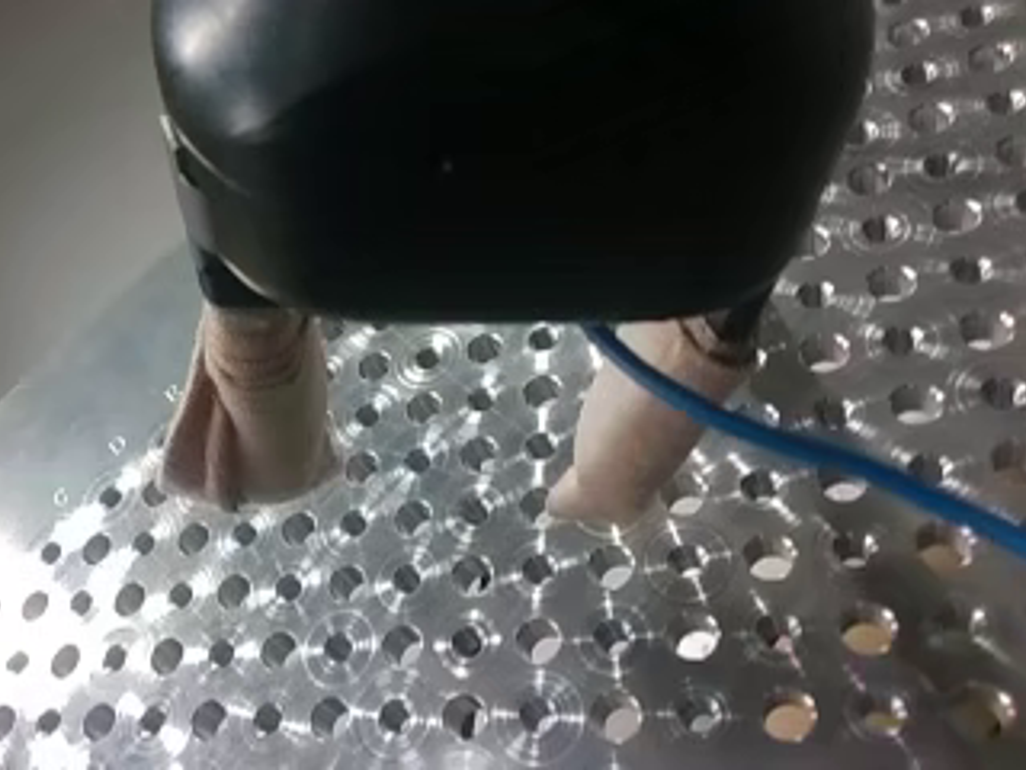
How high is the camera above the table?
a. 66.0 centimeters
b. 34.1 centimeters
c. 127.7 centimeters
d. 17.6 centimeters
d

